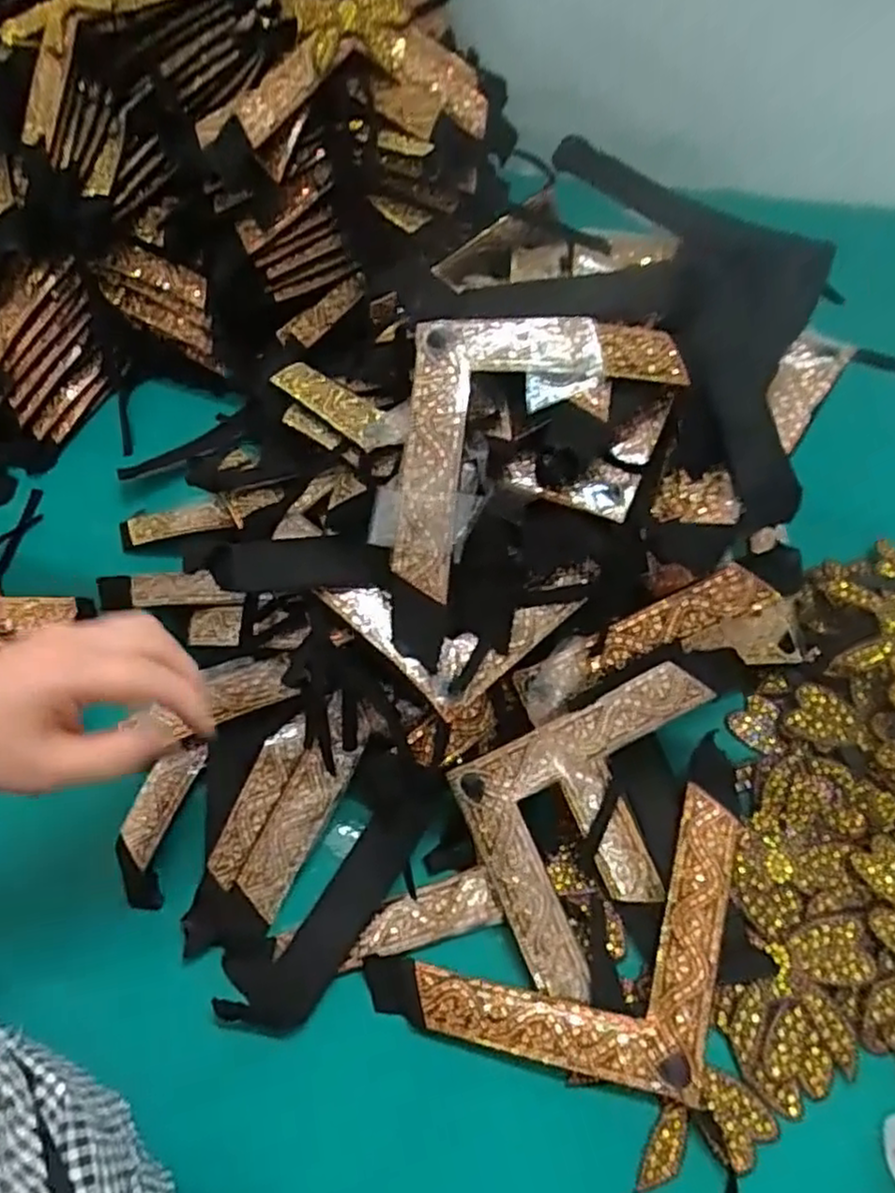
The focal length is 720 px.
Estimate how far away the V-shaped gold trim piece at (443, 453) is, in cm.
38.4
